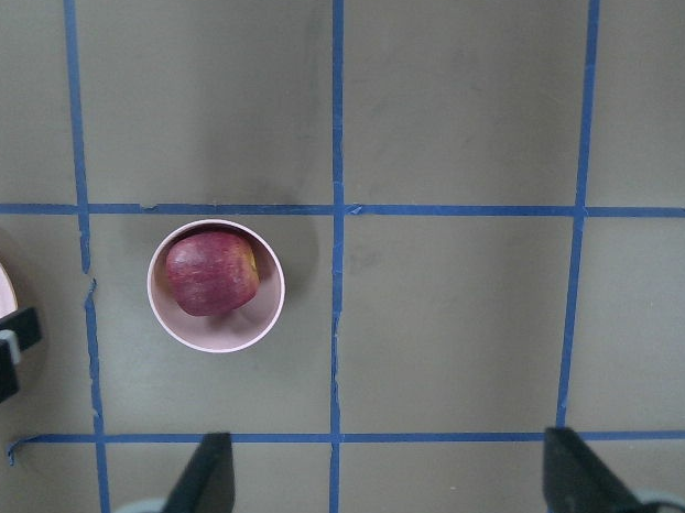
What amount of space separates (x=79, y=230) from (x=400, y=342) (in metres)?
0.331

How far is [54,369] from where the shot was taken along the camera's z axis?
1.687ft

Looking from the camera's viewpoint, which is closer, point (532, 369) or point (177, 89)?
point (177, 89)

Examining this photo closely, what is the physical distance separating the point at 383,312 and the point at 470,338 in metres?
0.093

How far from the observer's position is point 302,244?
49.9 centimetres

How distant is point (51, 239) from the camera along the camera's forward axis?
1.616 ft

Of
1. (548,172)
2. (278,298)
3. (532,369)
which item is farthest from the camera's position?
(532,369)

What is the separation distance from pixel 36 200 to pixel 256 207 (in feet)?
0.680

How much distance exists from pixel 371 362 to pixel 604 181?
11.39 inches

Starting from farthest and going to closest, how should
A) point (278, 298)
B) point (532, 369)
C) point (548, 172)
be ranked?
point (532, 369), point (548, 172), point (278, 298)

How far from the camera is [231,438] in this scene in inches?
20.90

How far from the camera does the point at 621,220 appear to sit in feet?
1.643

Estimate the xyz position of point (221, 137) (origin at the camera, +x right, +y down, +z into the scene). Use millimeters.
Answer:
(-113, -112, 480)

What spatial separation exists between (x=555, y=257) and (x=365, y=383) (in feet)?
0.752

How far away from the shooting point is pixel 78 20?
461 millimetres

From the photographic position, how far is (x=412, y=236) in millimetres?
499

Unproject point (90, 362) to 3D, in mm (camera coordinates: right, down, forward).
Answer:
(-253, 107, 515)

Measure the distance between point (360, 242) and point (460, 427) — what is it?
0.731 feet

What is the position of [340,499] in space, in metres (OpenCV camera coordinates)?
(-0.002, 0.259, 0.545)

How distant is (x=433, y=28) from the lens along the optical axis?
468 millimetres

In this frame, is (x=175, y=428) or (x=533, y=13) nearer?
(x=533, y=13)

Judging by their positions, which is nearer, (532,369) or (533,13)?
(533,13)

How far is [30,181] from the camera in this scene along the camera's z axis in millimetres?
483
